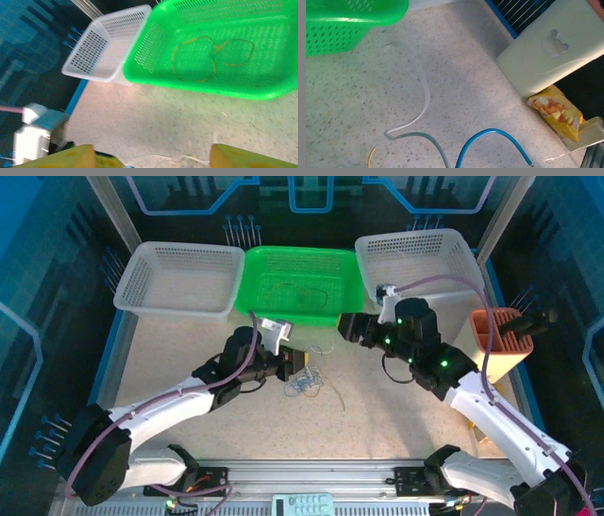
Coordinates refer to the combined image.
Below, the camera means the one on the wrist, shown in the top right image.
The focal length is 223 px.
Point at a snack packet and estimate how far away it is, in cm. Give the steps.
Pixel: (555, 109)
Edges: (539, 93), (579, 132)
Size in pixels = √((579 - 539)² + (132 - 93)²) = 56 px
Physical size ≈ 11.3 cm
Depth = focal length · physical size / size in pixels = 223 · 11.3 / 56 = 45.0 cm
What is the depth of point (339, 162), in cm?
22.5
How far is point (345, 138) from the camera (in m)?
0.239
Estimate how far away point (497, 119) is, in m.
0.406
